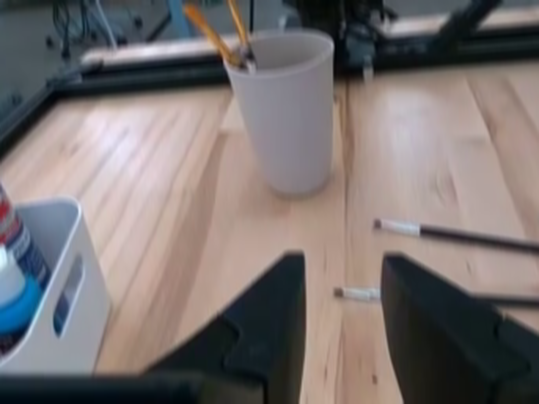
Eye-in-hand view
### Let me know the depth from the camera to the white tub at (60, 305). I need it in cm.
29.6 cm.

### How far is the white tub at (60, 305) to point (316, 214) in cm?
20.5 cm.

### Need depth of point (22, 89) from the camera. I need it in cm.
296.4 cm.

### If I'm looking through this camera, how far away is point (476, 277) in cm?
33.7 cm.

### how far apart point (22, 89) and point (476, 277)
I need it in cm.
312.6 cm.

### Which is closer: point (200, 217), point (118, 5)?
Point (200, 217).

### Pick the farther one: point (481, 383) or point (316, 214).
Point (316, 214).

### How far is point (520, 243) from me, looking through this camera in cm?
35.0 cm.

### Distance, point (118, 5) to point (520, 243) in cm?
381.9 cm.

